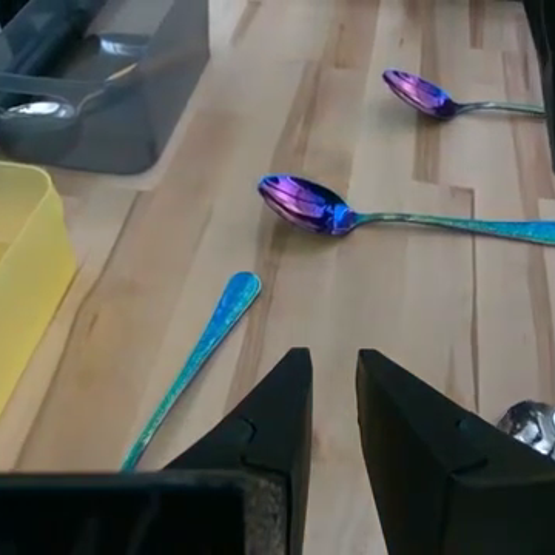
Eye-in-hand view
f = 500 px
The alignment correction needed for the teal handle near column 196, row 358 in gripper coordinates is 6.2 centimetres left and 7.8 centimetres down.
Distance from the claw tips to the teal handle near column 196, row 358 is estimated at 17.8 centimetres.
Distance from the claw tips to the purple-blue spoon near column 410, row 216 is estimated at 24.3 centimetres.
